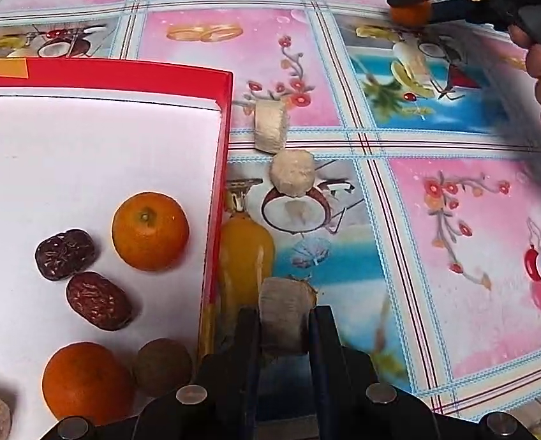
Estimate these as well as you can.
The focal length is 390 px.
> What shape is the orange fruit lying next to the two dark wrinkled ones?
Round, like a ball
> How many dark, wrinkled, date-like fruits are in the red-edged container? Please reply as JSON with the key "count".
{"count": 2}
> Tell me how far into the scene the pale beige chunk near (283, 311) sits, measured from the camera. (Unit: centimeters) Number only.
12.1
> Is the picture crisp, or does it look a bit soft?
A bit soft and grainy
